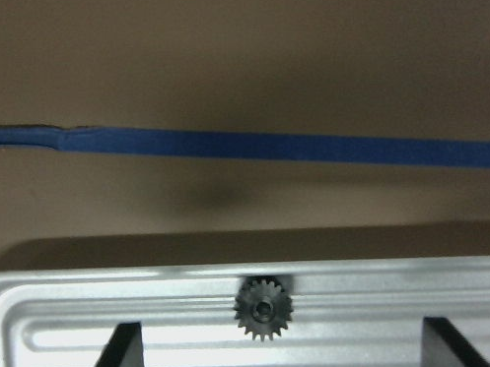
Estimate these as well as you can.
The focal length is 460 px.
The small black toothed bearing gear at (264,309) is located 9 mm from the end effector's fingertips.
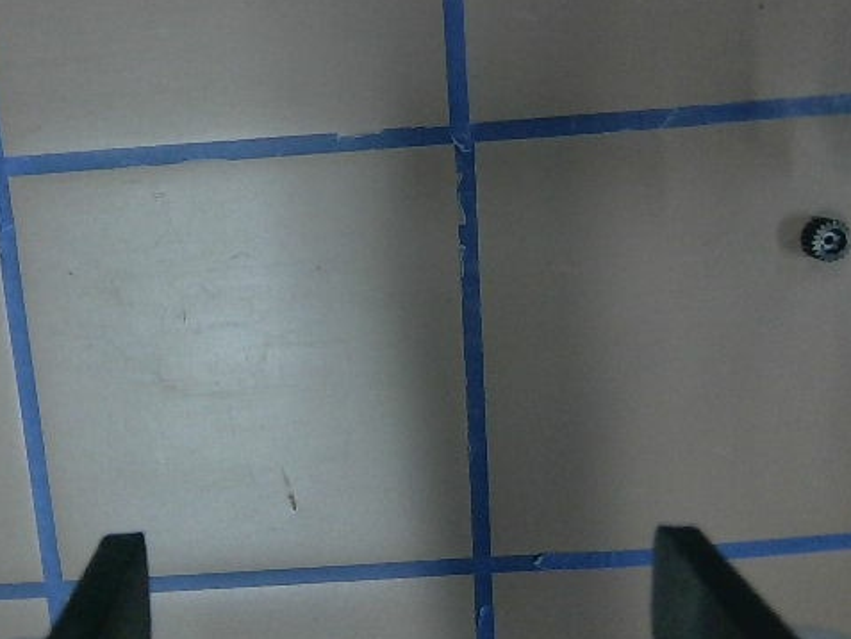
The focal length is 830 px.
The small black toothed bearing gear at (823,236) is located 355 mm from the end effector's fingertips.
